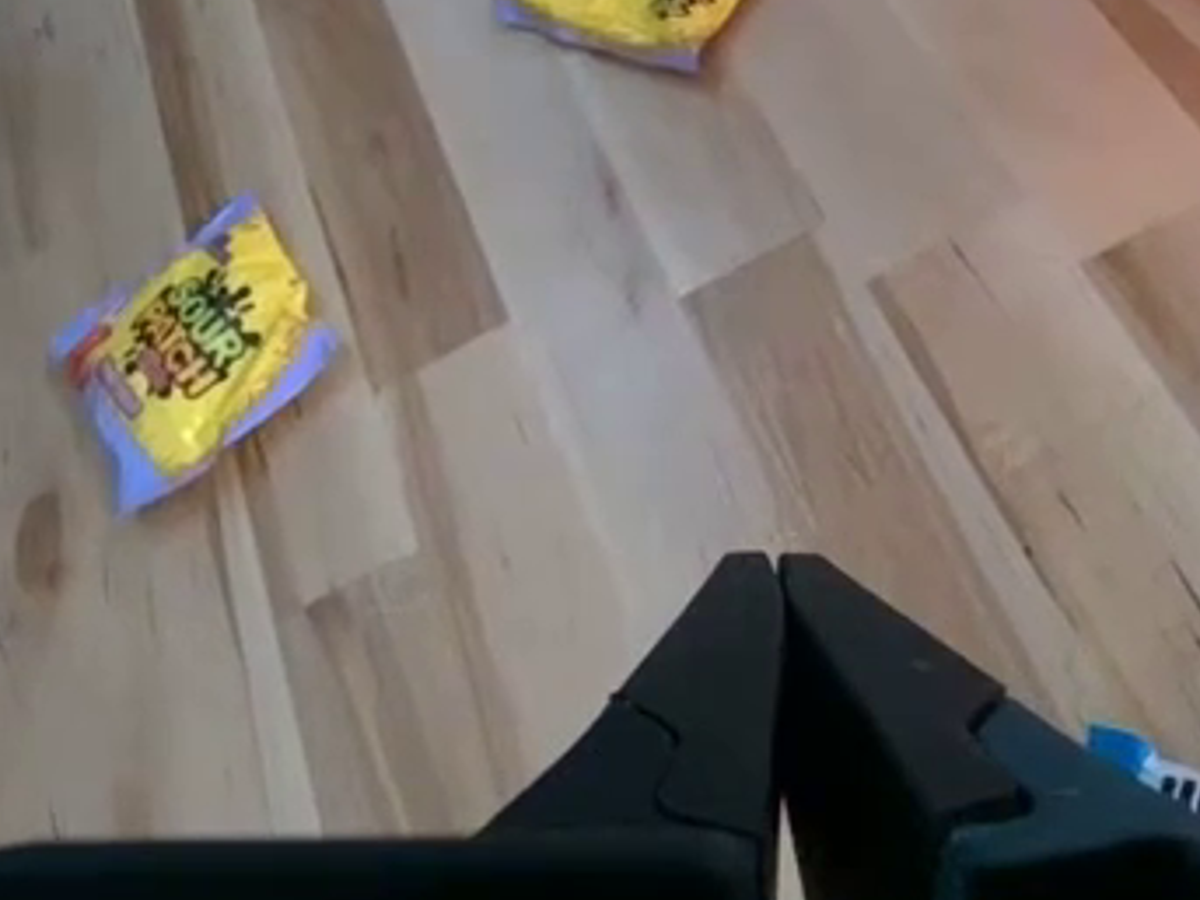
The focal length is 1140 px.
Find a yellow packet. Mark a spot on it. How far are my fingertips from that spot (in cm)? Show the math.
Where the fingertips would meet: pixel (789, 601), depth: about 10.9 cm
Yellow packet: pixel (197, 351), depth: about 32.5 cm
Ahead = object depth - fingertip depth = 32.5 - 10.9 = 21.6 cm
Right of the fingertips: about -14.9 cm
Down from the fingertips: about -3.4 cm
Total distance = sqrt(ahead^2 + right^2 + down^2) = sqrt(21.6^2 + (-14.9)^2 + (-3.4)^2) = 26.5 cm
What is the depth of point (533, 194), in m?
0.329
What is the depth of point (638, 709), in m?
0.073
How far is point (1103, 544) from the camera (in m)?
0.246
